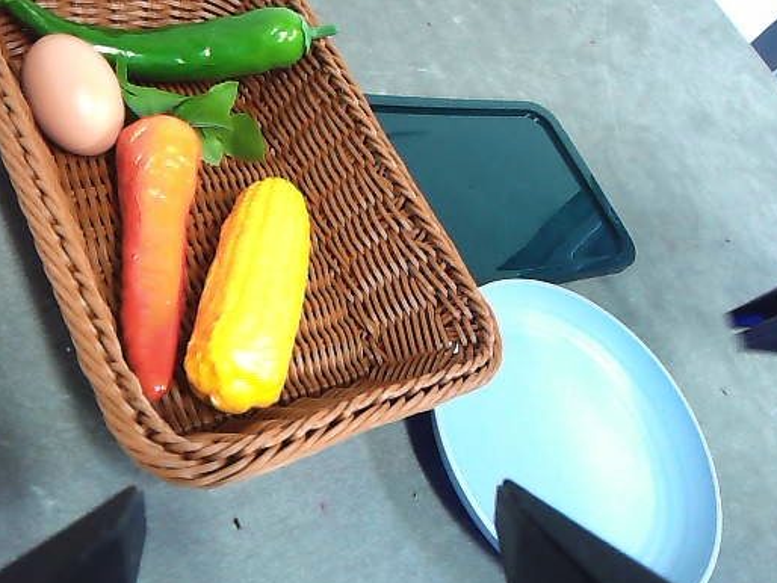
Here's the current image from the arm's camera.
Question: To push the carrot off the nearer of the photo's left and right edges, which side of it do I poke, left or right?
Answer: Right.

Question: Would a small pan to the right move the corn closer to the edge of the picture?
Answer: Yes.

